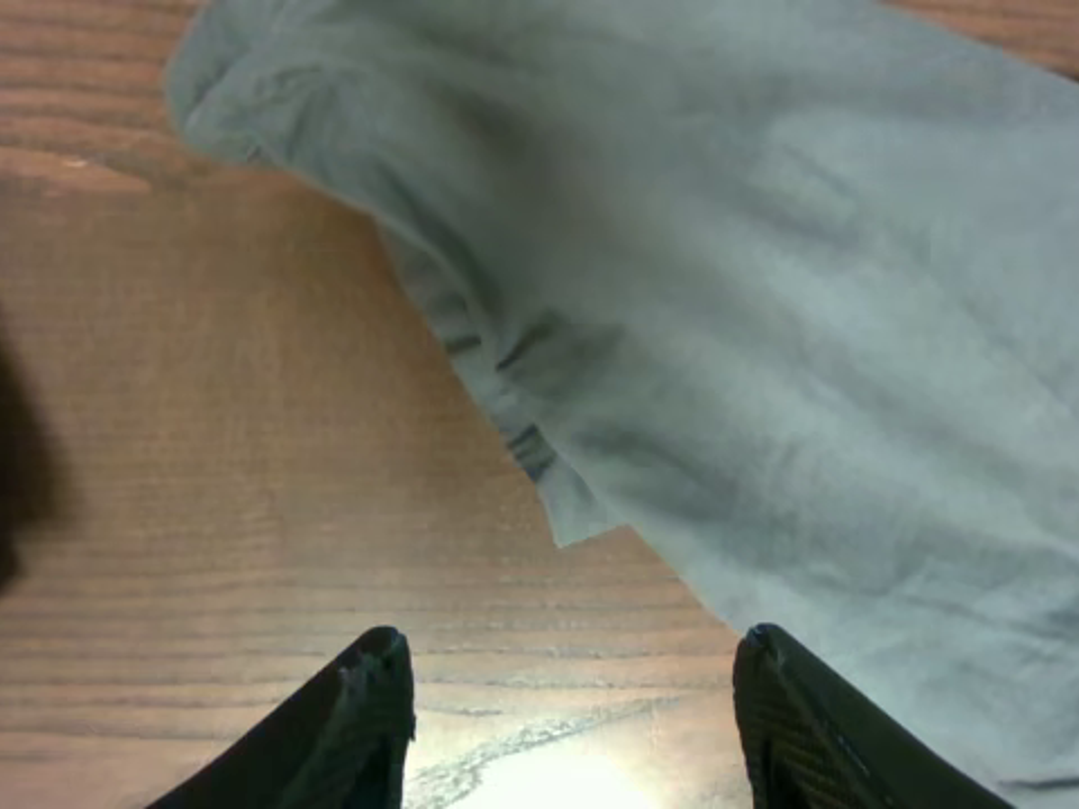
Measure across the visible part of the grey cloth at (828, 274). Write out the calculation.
Physical span ≈ 22.7 cm
Edges: (656, 547), (974, 43)
Span in pixels = √((974 - 656)² + (547 - 43)²) = 596 px
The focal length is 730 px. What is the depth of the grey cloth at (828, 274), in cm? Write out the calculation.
Distance from the camera = focal length · physical span / span in pixels = 730 · 22.7 / 596 = 27.8 cm
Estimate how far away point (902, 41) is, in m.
0.28
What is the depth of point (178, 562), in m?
0.23
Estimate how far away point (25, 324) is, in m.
0.23
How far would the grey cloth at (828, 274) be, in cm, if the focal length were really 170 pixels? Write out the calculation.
Distance from the camera = focal length · physical span / span in pixels = 170 · 22.7 / 596 = 6.5 cm
